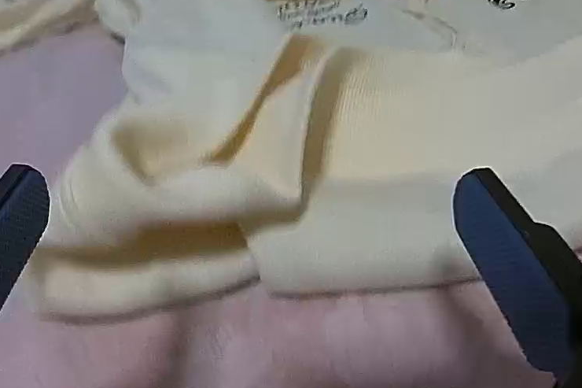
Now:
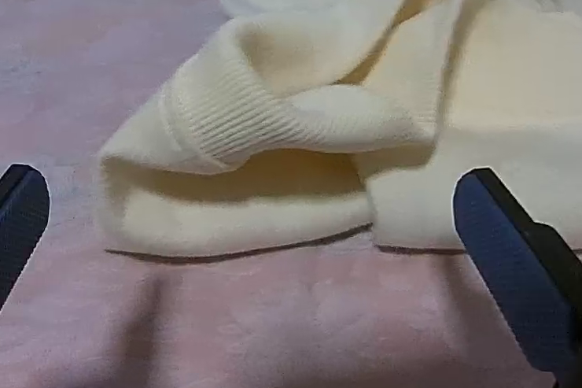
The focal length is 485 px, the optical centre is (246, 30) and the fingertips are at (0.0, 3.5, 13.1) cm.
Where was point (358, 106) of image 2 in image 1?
[220, 184]
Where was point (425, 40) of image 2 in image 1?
[290, 110]
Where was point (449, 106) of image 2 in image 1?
[326, 164]
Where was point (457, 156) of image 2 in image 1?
[338, 208]
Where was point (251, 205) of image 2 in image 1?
[153, 268]
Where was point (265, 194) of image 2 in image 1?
[163, 258]
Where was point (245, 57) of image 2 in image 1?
[119, 152]
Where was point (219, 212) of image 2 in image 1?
[127, 277]
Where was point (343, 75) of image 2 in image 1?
[217, 151]
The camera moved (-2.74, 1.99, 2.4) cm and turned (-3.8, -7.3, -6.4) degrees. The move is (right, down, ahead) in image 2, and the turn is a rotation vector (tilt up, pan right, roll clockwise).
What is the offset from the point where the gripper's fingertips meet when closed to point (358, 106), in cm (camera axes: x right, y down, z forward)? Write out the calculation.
Match in image 1: (220, 184)
Lens distortion: small
With the camera's turn undone = (220, 184) rotated by (3.8, 7.3, 6.4) degrees = (267, 149)
Shift in x = 267 - 358 = -91 px
Pixels from centre = 267 - 246 = 21 px
Depth = (focal length · move right - pixels from centre · move ahead) / shift = (485 · (-2.74) - 21 · 2.4) / (-91) = (-1328.9 - 50.4) / (-91) = -1379.3 / (-91) = 15.2 cm
Right of the camera = (x - centre x) · depth / focal length = (358 - 246) · 15.2 / 485 = 3.5 cm
Down from the camera = (y - centre y) · depth / focal length = (106 - 30) · 15.2 / 485 = 2.4 cm
Offset = (right, down, depth) - fingertips = (3.5, 2.4, 15.2) - (0.0, 3.5, 13.1) = (3.5, -1.1, 2.1) cm
Would the fingertips close on that exact spot? no
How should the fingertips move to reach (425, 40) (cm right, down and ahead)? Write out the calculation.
Match in image 1: (290, 110)
Lens distortion: too large to triangulate
Estimated depth ≈ 17.4 cm
Right of the camera ≈ 6.8 cm
Down from the camera ≈ 0.4 cm
Offset = (right, down, depth) - fingertips = (6.8, 0.4, 17.4) - (0.0, 3.5, 13.1) = (6.8, -3.1, 4.3) cm
Would the fingertips close on that exact spot? no
